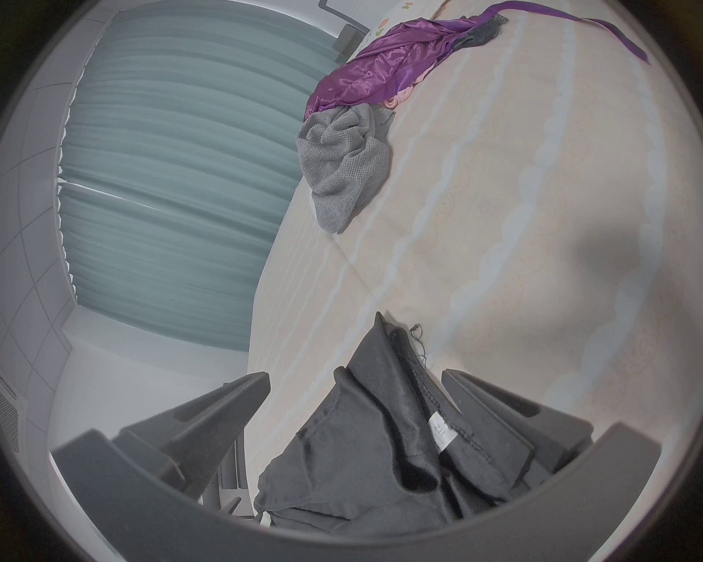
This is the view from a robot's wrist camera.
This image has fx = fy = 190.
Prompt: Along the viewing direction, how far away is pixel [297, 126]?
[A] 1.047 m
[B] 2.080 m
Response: A

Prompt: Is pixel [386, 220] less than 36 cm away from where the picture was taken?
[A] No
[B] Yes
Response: B

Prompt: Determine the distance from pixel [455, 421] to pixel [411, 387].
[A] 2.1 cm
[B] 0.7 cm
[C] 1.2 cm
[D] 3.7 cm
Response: D

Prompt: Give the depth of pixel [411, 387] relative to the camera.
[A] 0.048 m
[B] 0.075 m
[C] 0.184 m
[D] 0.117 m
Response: D

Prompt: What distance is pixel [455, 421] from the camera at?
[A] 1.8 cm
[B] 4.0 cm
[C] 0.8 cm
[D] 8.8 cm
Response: D

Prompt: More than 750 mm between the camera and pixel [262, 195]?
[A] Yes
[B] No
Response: A

